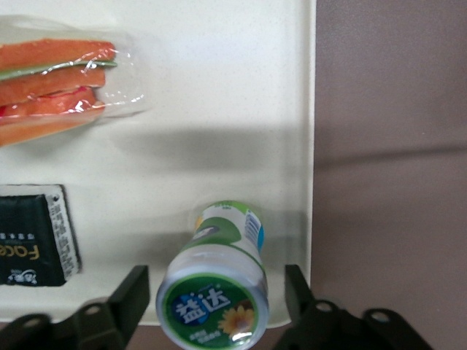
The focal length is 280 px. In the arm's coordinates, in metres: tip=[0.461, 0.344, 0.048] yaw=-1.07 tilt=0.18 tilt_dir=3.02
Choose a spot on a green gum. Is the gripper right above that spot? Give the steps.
Green gum: at (215, 298)
Where the gripper would land: (219, 271)
Offset right in the picture ≈ 0.003 m
Offset up in the picture ≈ 0.004 m
Picture right, in the arm's axes = (cos(yaw), sin(yaw)) = (cos(-1.07), sin(-1.07)) = (0.480, -0.877)
Picture up, in the arm's axes = (-sin(yaw), cos(yaw)) = (0.877, 0.480)
Move = offset right * picture right + offset up * picture up = 0.003 * (0.480, -0.877) + 0.004 * (0.877, 0.480) = (0.005, -0.001) m
New position = tip + move = (0.461, 0.344) + (0.005, -0.001) = (0.466, 0.343) m
Length of the move = sqrt(0.005^2 + (-0.001)^2) = 0.005 m
Lined up (within 0.02 m)? 0.005 < 0.02, so yes
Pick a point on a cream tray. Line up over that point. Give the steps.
Cream tray: at (234, 109)
Where the gripper would land: (219, 271)
Offset right in the picture ≈ 0.004 m
Offset up in the picture ≈ 0.084 m
Picture right, in the arm's axes = (cos(yaw), sin(yaw)) = (cos(-1.07), sin(-1.07)) = (0.480, -0.877)
Picture up, in the arm's axes = (-sin(yaw), cos(yaw)) = (0.877, 0.480)
Move = offset right * picture right + offset up * picture up = 0.004 * (0.480, -0.877) + 0.084 * (0.877, 0.480) = (0.076, 0.037) m
New position = tip + move = (0.461, 0.344) + (0.076, 0.037) = (0.537, 0.381) m
Length of the move = sqrt(0.076^2 + 0.037^2) = 0.085 m
Lined up before moving (within 0.02 m)? 0.085 >= 0.02, so no
